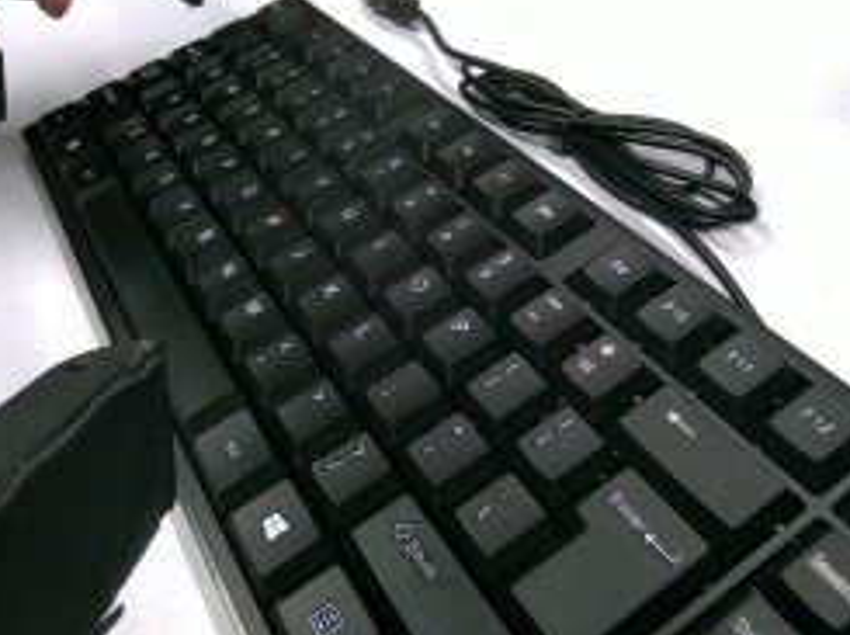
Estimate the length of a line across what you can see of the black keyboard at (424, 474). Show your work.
Real span ≈ 12.5 cm
Opposite edges: (225, 574), (740, 316)
Apparent span = √((740 - 225)² + (574 - 316)²) = 576 px
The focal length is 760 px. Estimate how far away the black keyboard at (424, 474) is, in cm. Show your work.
Depth = focal length · real span / apparent span = 760 · 12.5 / 576 = 16.5 cm
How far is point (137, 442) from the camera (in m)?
0.080
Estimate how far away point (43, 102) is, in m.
0.337
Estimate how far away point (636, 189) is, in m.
0.224
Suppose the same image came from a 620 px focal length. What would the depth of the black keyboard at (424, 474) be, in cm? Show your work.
Depth = focal length · real span / apparent span = 620 · 12.5 / 576 = 13.5 cm
